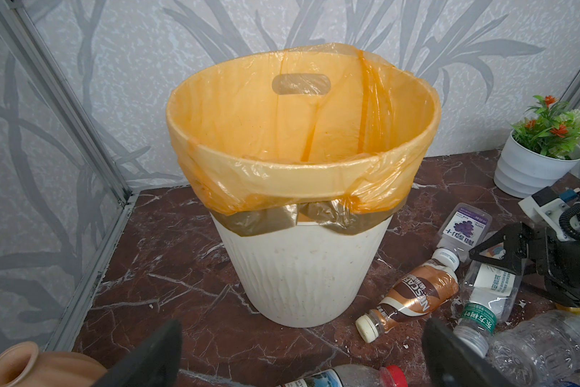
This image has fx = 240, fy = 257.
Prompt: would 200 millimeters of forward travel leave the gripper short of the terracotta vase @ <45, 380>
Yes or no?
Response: no

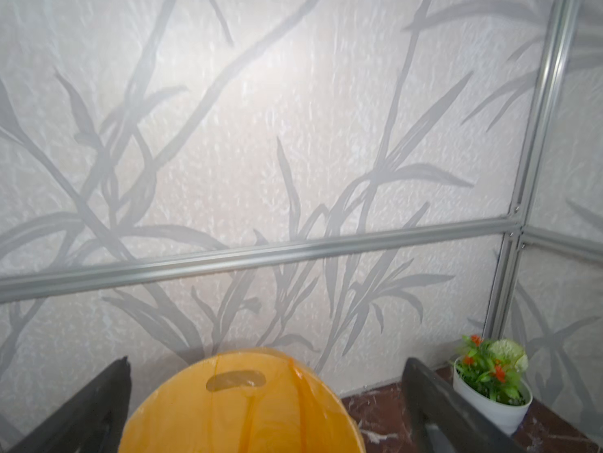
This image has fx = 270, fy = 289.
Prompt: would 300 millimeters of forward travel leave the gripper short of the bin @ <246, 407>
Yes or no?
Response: no

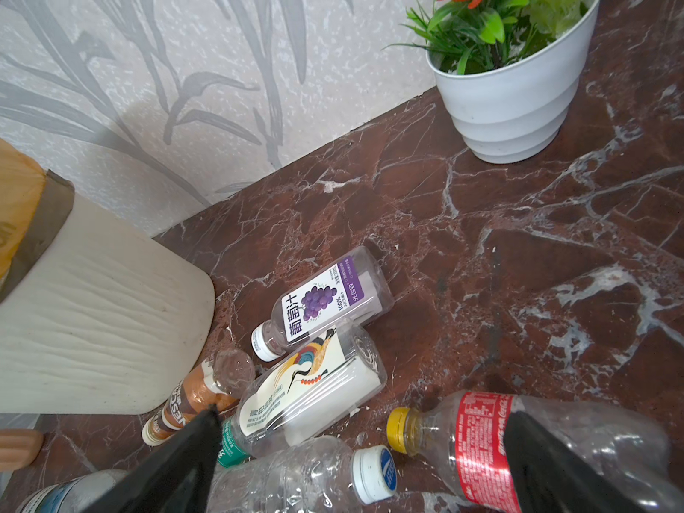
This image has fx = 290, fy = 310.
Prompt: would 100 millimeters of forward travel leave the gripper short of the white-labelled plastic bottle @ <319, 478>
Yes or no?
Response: no

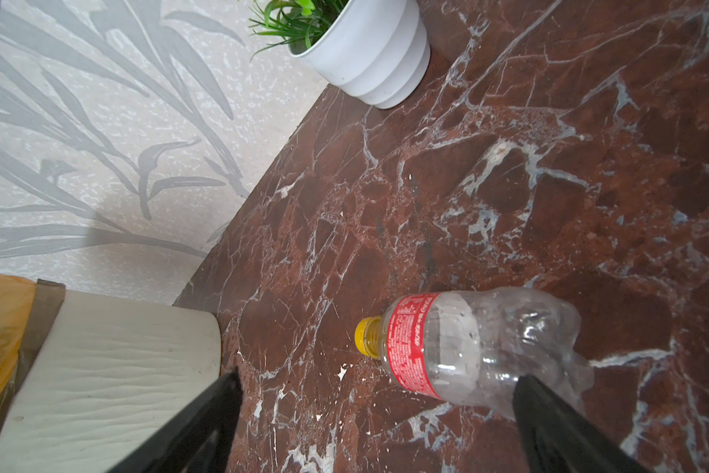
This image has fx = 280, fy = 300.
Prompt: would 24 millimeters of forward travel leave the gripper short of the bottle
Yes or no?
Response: yes

